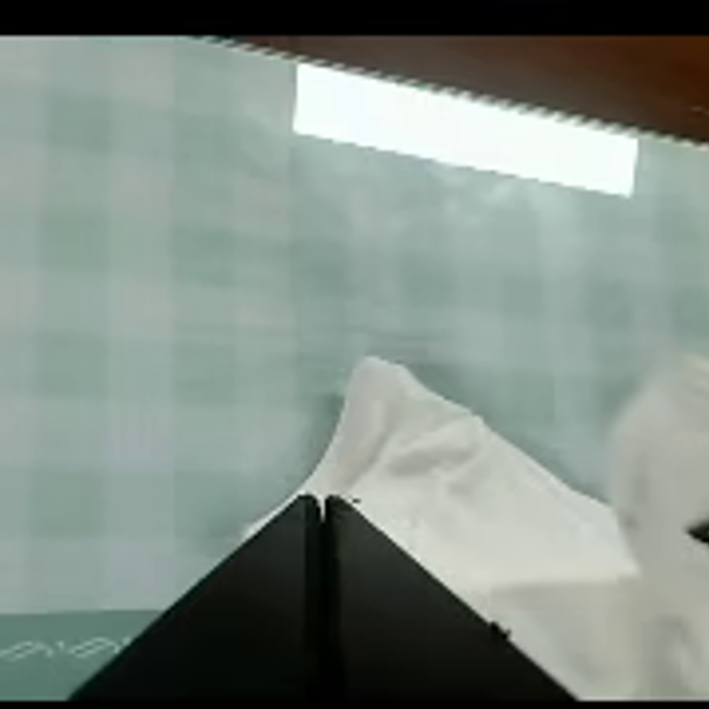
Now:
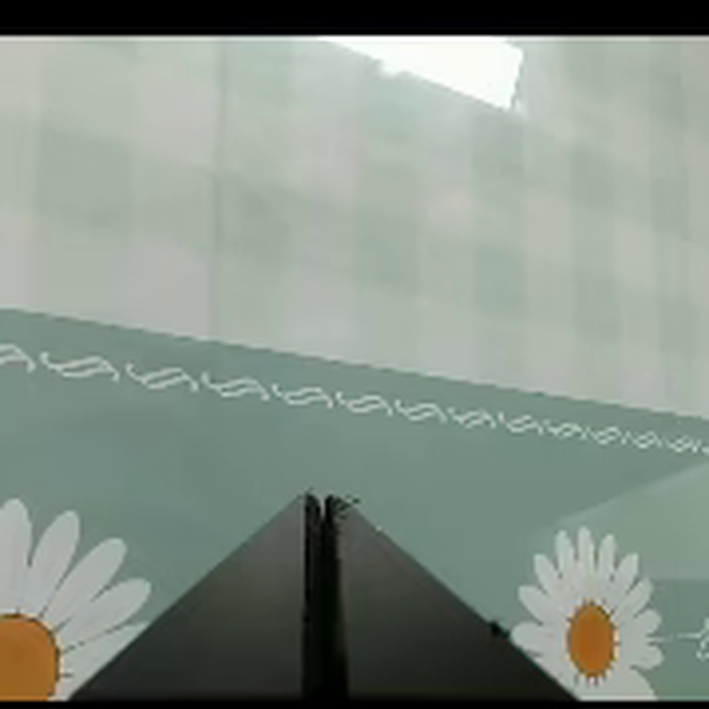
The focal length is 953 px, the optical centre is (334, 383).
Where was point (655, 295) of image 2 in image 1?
[699, 497]
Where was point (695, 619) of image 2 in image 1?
out of view
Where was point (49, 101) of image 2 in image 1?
[184, 460]
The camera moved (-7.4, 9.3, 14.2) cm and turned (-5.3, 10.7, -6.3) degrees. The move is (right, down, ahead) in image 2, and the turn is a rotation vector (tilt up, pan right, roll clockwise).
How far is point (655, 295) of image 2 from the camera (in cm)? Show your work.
Match in image 1: (699, 497)
Lens distortion: small
Without the rotation = (699, 497) rotated by (5.3, -10.7, 6.3) degrees = (496, 432)
Shift in x = 496 − 655 = -159 px
Pixels from centre = 496 − 334 = 162 px
Depth = (focal length × move right − pixels from centre × move ahead) / shift = (953 × (-7.4) − 162 × 14.2) / (-159) = (-7052.2 − 2300.4) / (-159) = -9352.6 / (-159) = 58.8 cm
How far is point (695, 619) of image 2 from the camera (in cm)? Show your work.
Match in image 1: out of view, so can't triangulate
Depth ≈ 56.4 cm
